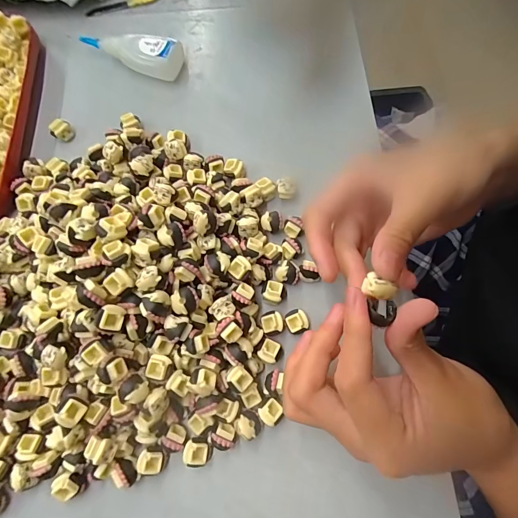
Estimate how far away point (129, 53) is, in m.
0.290
